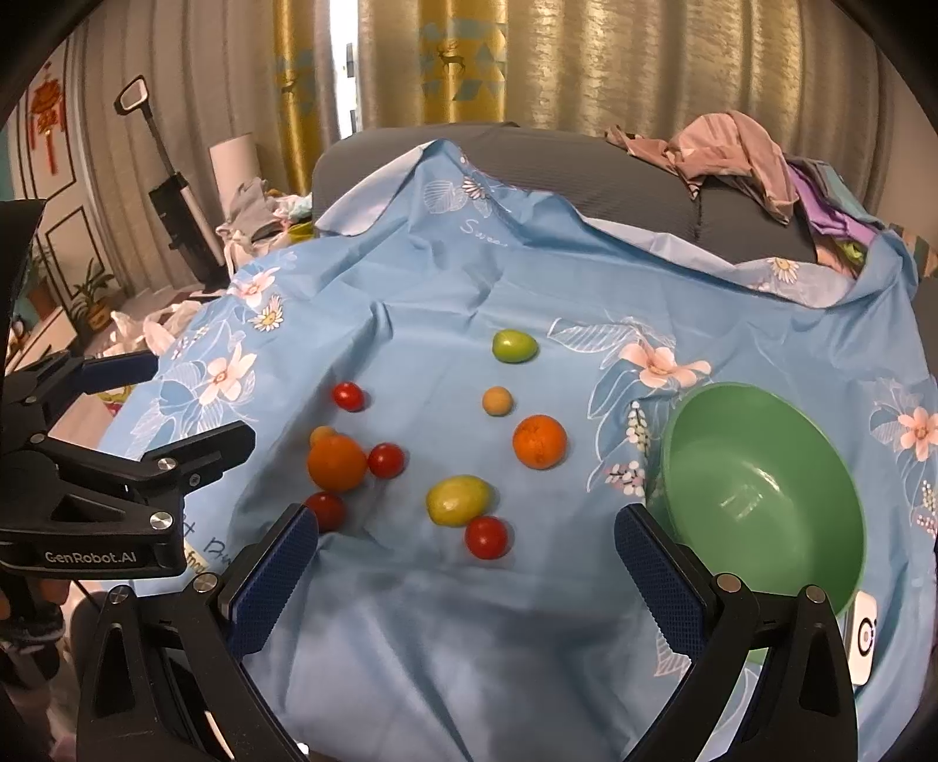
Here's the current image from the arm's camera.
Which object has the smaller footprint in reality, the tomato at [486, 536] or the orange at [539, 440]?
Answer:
the tomato
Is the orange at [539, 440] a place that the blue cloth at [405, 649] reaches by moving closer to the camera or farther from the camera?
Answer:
farther
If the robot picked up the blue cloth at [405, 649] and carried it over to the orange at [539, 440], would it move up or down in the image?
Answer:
up
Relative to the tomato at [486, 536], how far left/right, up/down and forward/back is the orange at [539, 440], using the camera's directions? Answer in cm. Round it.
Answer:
right 4 centimetres / up 6 centimetres / forward 4 centimetres
